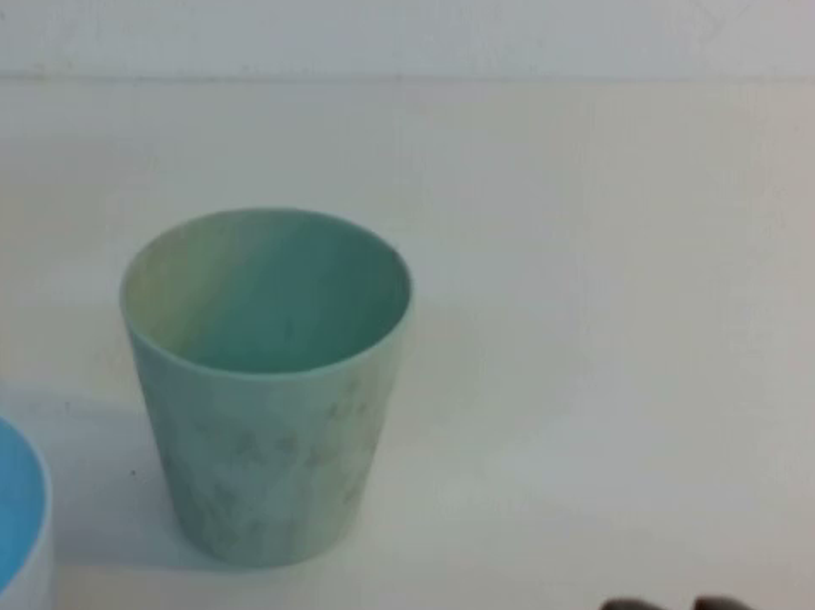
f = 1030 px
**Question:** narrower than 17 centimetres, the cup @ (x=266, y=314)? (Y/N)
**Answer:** Y

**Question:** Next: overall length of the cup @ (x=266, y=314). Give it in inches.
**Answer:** 4.2 inches

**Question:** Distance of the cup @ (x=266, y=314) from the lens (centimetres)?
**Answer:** 32.5 centimetres

